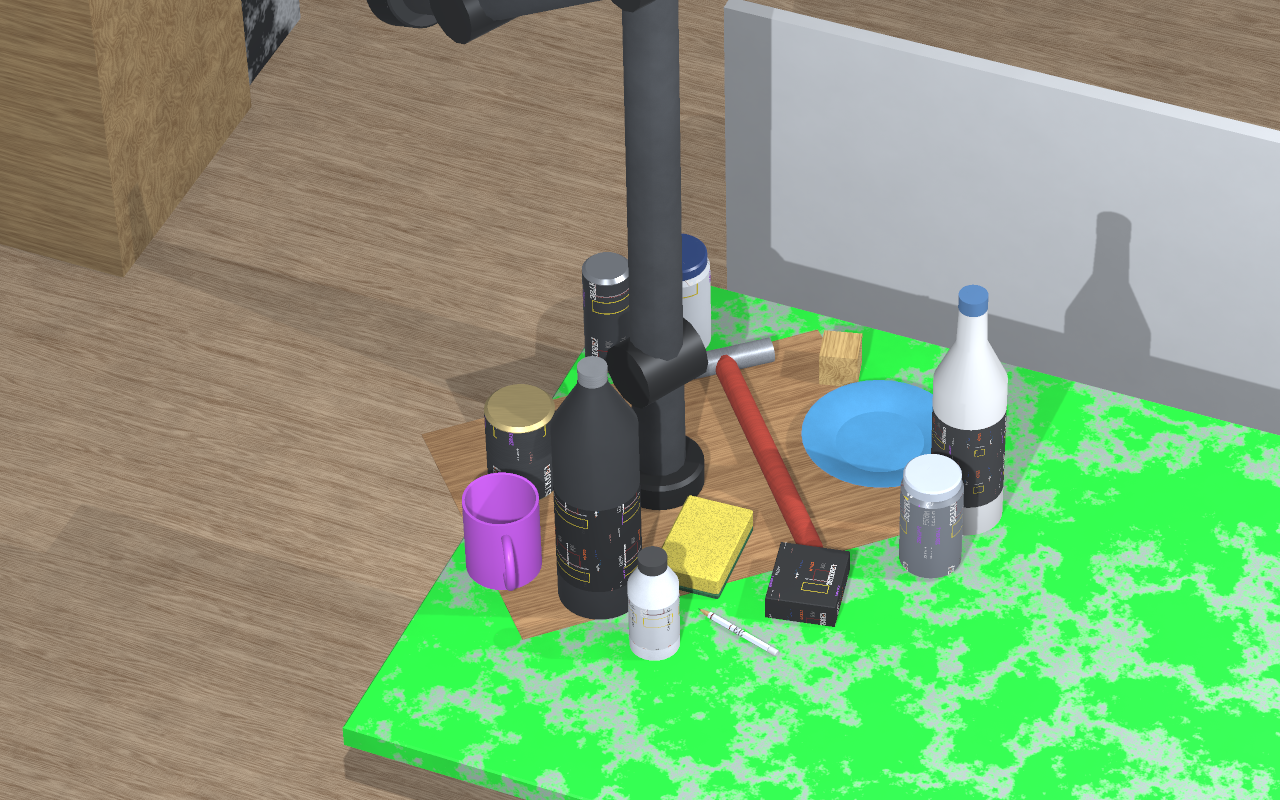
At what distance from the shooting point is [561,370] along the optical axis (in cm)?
611.6

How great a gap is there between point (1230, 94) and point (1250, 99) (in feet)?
0.093

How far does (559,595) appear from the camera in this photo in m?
4.928

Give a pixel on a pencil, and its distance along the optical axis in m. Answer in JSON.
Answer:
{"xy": [740, 632], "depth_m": 4.883}

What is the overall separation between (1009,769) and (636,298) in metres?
0.606

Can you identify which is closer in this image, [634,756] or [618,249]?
[634,756]

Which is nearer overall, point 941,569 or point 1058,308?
point 941,569

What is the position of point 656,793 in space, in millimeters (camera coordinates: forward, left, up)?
(4732, -16, -388)

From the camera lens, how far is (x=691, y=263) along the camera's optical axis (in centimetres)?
511.8

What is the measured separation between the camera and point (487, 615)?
491.7cm

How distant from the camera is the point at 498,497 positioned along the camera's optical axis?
4.957 meters

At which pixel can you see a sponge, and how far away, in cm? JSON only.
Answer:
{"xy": [707, 544], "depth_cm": 494.4}

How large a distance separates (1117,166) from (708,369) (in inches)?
21.12

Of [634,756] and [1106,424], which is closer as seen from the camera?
[634,756]

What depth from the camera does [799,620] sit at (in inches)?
192.78

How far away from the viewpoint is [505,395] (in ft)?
16.393

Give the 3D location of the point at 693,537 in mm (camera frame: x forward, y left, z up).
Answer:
(4952, -55, -142)

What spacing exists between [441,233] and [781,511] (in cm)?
142.0

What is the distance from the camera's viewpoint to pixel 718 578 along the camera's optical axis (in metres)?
4.909
